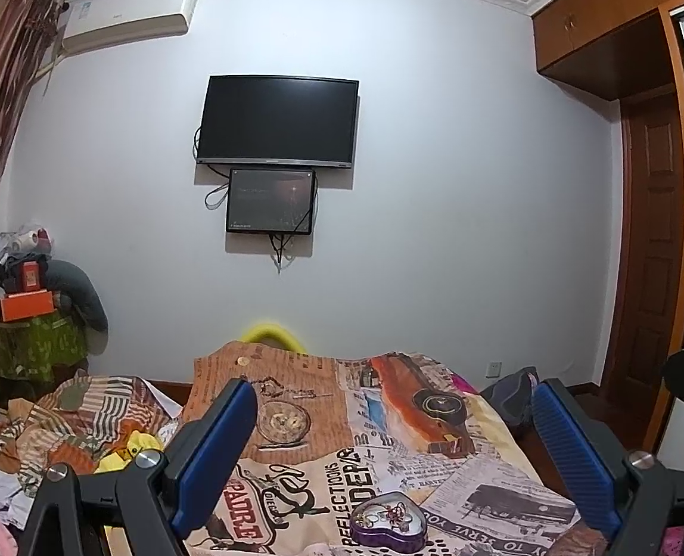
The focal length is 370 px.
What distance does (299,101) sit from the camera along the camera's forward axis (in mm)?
1541

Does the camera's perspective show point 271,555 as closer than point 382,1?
Yes

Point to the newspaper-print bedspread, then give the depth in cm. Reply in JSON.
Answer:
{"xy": [335, 435], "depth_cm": 75.5}

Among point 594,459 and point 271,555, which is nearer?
point 594,459

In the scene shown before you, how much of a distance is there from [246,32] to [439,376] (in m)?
1.821

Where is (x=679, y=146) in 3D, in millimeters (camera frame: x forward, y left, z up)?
(1256, -1802, 749)

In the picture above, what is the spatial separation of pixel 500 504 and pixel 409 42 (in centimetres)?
198.6

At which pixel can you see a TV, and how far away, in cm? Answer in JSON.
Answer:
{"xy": [279, 123], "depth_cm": 154.4}

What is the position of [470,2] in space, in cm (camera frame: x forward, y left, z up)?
(161.3, -68.9, 165.0)

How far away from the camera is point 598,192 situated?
183.1 centimetres

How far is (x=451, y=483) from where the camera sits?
0.512 m

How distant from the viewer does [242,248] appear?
167.4 centimetres

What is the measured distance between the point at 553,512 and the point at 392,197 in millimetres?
1520

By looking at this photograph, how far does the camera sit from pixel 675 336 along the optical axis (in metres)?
0.867

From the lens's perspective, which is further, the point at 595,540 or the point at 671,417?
the point at 671,417

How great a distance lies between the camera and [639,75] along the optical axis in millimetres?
1288

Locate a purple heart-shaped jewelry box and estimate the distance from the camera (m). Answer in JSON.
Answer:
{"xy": [389, 522], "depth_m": 0.402}

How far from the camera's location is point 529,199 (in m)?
1.787

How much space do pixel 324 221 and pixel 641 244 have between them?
6.004ft

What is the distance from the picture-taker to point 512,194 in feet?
5.822
